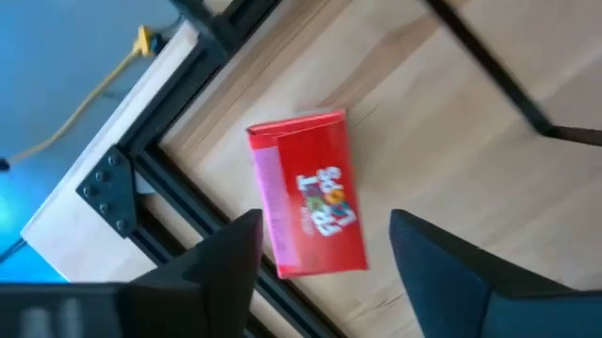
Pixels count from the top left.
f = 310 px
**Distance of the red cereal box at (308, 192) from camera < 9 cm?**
No

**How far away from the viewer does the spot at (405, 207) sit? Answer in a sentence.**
The spot at (405, 207) is at a depth of 24.2 cm.

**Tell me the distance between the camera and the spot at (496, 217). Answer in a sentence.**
From the viewpoint of this photo, the spot at (496, 217) is 23.3 cm away.

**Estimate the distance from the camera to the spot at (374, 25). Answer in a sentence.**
Relative to the camera, the spot at (374, 25) sits at a depth of 21.5 cm.

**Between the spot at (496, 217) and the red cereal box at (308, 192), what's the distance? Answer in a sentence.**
From the spot at (496, 217) to the red cereal box at (308, 192) it is 18.5 cm.

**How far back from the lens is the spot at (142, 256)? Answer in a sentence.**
The spot at (142, 256) lies at roughly 27.6 cm from the camera.

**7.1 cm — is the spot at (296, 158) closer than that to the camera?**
No

